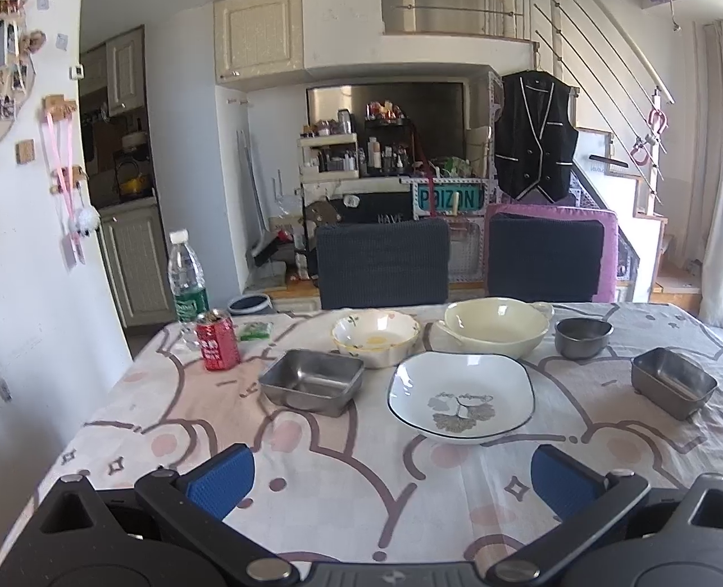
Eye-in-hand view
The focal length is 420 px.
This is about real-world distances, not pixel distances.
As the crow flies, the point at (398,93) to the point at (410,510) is 250 cm.
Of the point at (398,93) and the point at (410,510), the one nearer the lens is the point at (410,510).
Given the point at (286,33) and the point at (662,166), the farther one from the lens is the point at (662,166).
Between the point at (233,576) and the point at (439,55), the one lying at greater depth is the point at (439,55).
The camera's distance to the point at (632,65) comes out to 182 cm.
